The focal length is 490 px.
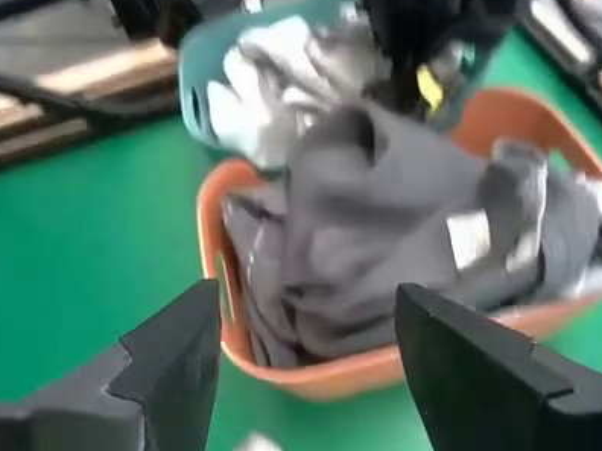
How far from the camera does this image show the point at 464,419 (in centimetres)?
7.8

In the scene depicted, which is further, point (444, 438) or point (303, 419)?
point (303, 419)

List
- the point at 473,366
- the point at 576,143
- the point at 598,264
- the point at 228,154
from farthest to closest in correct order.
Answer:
1. the point at 228,154
2. the point at 576,143
3. the point at 598,264
4. the point at 473,366

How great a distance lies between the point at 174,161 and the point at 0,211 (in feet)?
0.729

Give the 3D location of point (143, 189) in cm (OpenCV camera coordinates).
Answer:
(-18.2, -4.2, 55.4)

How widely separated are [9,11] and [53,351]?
607 mm

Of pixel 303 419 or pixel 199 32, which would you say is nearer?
pixel 303 419

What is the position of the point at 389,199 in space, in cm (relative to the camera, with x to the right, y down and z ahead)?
(5.6, -1.7, 31.6)

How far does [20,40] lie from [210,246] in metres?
0.654

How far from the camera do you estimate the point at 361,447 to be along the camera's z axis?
1.222 ft

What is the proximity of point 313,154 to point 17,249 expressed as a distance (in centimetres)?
38.0

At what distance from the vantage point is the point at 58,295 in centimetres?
48.8

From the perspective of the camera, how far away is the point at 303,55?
1.489ft

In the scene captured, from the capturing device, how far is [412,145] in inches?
13.24

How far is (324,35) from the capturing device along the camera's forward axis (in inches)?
18.36

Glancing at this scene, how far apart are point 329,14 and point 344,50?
0.336 feet

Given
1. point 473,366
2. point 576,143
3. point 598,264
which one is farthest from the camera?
point 576,143

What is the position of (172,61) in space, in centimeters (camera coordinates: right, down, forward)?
(-17.7, -22.6, 65.7)

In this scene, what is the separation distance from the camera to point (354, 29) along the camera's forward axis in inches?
18.03

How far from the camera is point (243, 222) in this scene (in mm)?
369

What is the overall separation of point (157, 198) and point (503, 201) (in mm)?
371

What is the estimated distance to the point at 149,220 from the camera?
1.722ft

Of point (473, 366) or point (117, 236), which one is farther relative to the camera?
point (117, 236)
